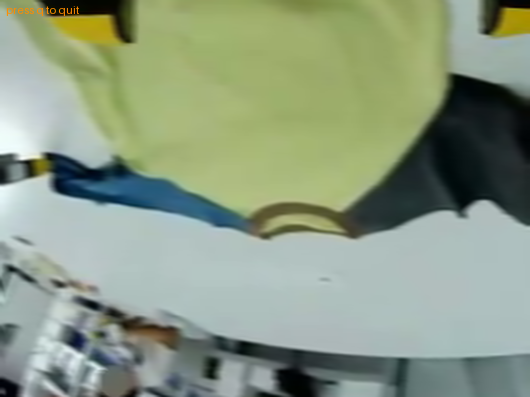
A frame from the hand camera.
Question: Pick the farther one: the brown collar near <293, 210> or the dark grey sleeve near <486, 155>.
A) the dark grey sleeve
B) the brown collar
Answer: B

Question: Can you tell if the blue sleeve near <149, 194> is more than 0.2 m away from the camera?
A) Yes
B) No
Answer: A

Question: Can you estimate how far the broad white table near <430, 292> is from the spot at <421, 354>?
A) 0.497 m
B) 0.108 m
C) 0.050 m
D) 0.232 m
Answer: A

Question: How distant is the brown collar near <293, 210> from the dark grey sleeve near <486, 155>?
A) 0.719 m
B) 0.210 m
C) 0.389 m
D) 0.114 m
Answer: B

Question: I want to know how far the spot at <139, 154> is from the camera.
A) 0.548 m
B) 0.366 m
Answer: B

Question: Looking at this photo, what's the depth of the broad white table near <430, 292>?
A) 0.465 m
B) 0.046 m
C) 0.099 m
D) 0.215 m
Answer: A

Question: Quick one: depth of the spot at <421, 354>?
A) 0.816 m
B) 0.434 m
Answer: A

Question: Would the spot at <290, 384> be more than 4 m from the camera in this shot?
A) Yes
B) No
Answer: B

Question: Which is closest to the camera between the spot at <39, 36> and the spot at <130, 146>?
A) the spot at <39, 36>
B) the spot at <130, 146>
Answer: A

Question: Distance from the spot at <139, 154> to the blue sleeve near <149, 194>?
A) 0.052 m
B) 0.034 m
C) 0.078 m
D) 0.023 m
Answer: C

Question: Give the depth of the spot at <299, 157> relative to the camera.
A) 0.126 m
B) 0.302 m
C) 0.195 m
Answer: B

